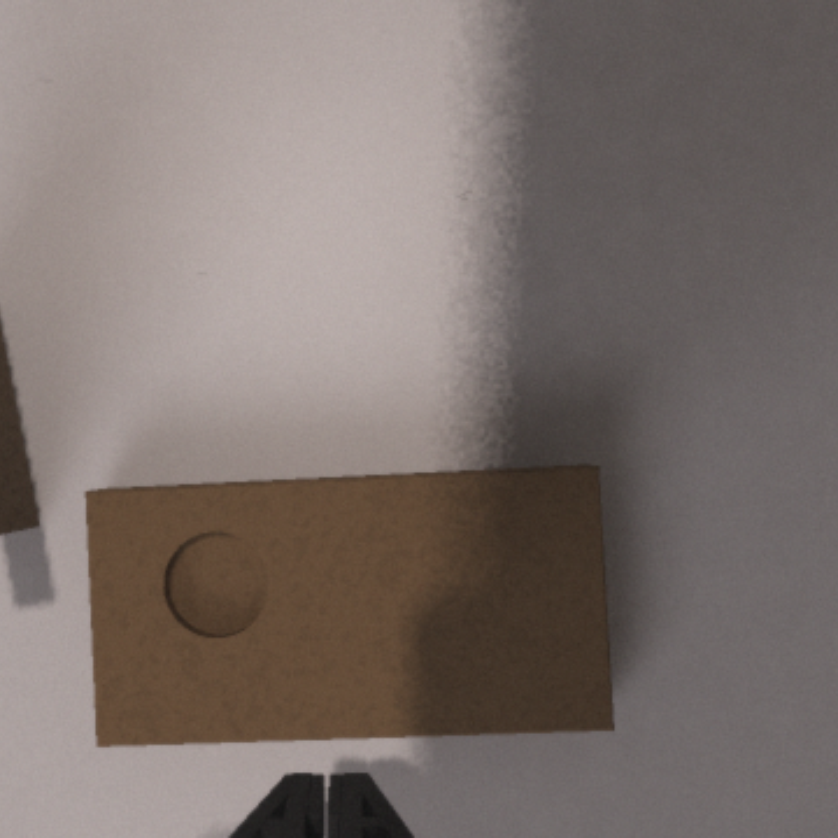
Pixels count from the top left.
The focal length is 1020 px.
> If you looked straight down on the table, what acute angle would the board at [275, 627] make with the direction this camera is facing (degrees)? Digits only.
83
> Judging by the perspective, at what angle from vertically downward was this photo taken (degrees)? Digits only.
1
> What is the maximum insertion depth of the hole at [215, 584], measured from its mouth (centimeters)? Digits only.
0.4
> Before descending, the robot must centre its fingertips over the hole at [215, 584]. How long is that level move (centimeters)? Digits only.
3.6
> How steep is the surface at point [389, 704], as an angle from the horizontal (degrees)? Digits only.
0
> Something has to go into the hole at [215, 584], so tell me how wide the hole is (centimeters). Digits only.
2.0
